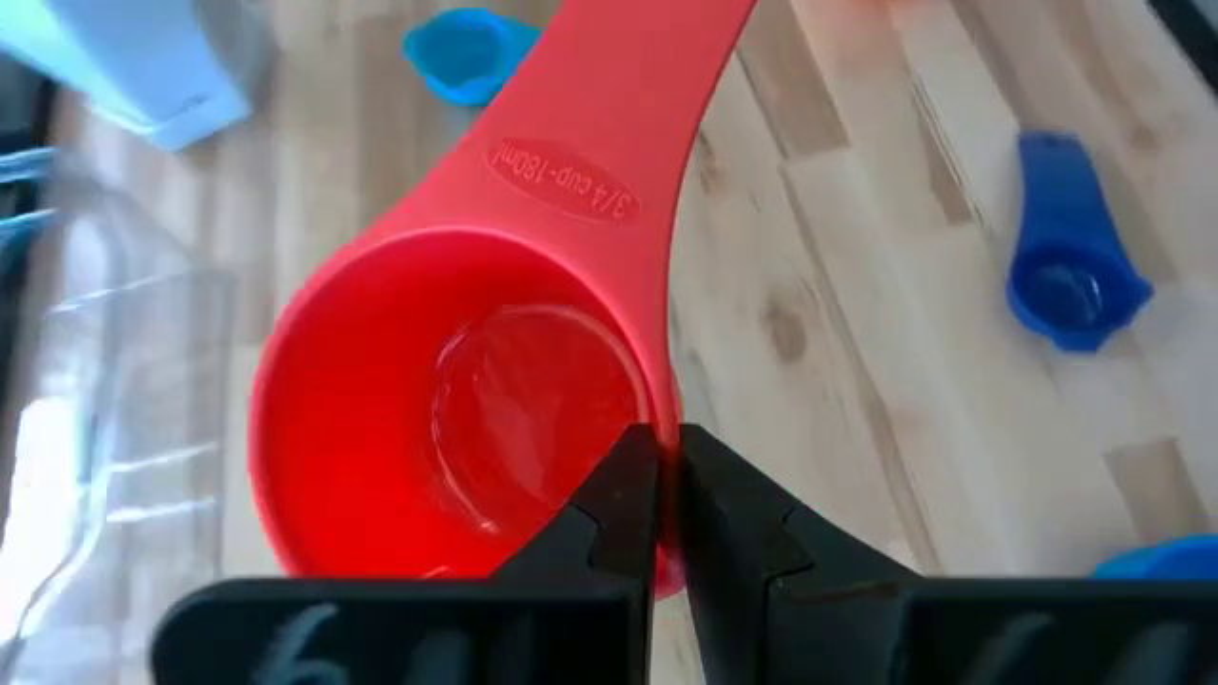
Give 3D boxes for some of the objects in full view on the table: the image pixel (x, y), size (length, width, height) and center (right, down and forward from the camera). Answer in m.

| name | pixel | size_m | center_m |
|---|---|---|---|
| dark blue measuring spoon | [1072, 282] | [0.125, 0.056, 0.024] | [0.228, -0.050, 0.299] |

